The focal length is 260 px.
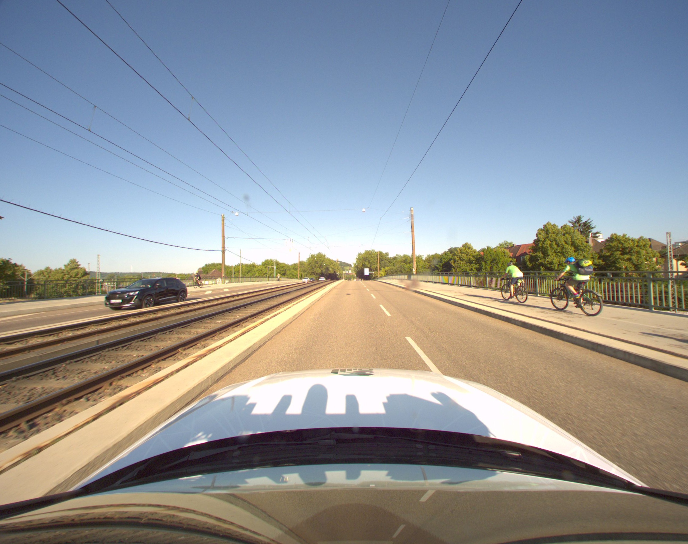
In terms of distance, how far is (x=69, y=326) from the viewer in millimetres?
7153

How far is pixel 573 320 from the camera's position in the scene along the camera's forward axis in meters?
6.56

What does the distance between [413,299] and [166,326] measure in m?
10.9

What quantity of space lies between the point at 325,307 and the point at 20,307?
1578 cm

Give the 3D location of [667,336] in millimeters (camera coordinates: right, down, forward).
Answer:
(6050, 1246, 4894)

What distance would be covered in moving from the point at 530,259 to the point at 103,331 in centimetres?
7396

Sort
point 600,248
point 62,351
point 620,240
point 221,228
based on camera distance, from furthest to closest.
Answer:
point 600,248 > point 620,240 > point 221,228 > point 62,351

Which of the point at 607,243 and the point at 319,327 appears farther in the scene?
the point at 607,243

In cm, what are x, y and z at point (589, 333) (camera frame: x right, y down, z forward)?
(499, 129, 534)

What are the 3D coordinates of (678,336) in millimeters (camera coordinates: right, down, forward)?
(6254, 1244, 4890)

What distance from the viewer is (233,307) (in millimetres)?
10336

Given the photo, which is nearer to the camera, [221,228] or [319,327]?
[319,327]

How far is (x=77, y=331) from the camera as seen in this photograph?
6971 mm

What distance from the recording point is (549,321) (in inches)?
259

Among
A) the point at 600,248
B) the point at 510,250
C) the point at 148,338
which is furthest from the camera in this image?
the point at 510,250

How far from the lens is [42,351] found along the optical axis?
15.5 feet

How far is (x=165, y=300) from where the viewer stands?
46.7 ft

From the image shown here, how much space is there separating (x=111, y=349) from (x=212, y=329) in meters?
2.16

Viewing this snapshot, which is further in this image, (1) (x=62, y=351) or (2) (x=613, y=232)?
(2) (x=613, y=232)

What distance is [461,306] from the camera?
10811 millimetres

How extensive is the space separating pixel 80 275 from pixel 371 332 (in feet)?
359

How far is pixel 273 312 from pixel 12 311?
1337 centimetres

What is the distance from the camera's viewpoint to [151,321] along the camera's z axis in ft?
26.8
